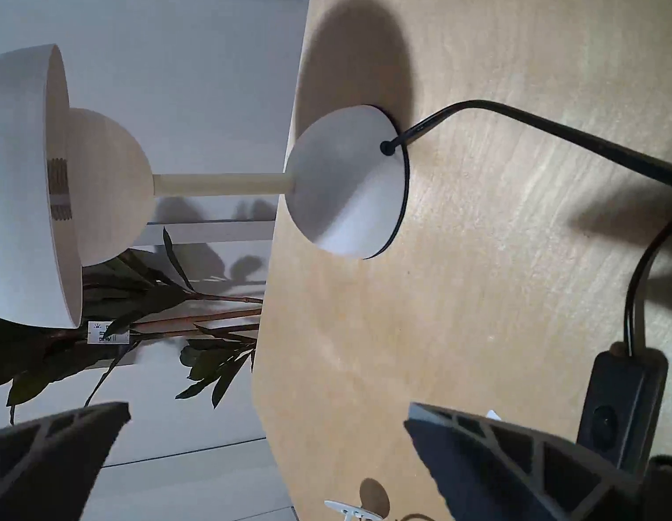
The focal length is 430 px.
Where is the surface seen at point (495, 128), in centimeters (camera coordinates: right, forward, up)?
(8.6, 23.6, 7.1)

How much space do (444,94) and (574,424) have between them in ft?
0.637

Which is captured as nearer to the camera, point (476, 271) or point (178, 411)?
point (476, 271)

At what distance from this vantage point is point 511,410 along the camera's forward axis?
0.768 feet

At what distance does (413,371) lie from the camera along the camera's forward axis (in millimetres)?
308

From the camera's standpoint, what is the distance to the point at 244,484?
7.308 feet

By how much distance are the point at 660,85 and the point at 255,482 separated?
2546 mm

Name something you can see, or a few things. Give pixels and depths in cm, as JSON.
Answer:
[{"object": "switch", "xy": [622, 408], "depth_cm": 16.4}]

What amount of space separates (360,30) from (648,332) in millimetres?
286

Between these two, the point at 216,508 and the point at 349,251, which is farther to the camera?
the point at 216,508

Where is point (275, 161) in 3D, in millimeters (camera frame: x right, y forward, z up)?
(-228, 1673, 390)

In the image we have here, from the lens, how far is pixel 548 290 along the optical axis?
0.700 ft

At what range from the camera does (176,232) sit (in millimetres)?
1507

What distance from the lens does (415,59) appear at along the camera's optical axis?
0.286m

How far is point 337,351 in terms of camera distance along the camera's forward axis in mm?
404

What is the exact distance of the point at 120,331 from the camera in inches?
49.33

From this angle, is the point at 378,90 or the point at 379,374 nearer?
the point at 378,90

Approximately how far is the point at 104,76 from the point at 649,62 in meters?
1.483
